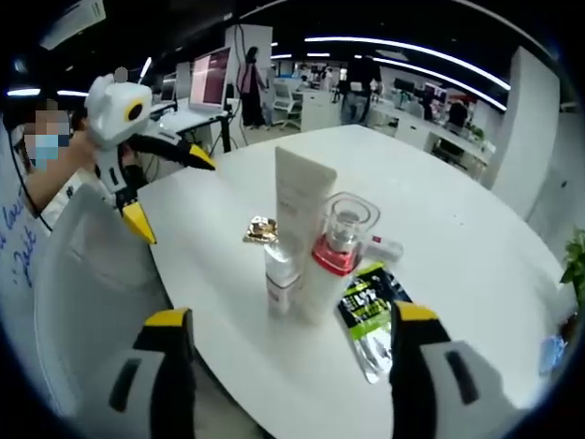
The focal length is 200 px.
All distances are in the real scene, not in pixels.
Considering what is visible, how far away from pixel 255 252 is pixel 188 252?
0.117m

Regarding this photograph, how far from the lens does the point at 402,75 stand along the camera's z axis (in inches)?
120.69

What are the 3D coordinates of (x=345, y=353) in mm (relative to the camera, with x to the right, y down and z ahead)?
(64, 161, 190)

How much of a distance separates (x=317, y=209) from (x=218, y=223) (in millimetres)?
263

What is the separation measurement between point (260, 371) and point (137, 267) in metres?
0.268

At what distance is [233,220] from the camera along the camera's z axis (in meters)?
0.363

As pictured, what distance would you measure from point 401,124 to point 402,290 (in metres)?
2.290

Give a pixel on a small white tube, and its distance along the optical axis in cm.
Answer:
(386, 247), 28.9 cm

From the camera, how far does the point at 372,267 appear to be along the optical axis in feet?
0.955

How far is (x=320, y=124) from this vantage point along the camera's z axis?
105.14 inches

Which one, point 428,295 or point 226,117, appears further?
point 226,117

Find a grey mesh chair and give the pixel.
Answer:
[79,277]

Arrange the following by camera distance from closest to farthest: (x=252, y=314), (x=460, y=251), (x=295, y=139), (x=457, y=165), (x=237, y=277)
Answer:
1. (x=252, y=314)
2. (x=237, y=277)
3. (x=460, y=251)
4. (x=295, y=139)
5. (x=457, y=165)

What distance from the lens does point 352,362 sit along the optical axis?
0.180 meters

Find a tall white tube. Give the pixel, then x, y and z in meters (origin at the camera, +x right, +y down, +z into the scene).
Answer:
(300, 208), at (0.007, -0.009, 0.158)

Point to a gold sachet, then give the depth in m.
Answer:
(261, 230), 0.344 m

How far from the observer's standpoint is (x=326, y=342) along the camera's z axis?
8.00 inches

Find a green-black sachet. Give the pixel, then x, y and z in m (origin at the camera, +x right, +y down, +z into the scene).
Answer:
(366, 300), at (0.103, 0.113, 0.242)

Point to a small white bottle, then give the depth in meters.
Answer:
[281, 277], 0.167 meters

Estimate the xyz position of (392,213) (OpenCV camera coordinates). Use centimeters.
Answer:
(22.4, -1.3, 40.1)

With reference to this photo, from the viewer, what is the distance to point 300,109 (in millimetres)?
2947

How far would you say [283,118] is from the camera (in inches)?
124.24

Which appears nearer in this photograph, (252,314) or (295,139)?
(252,314)
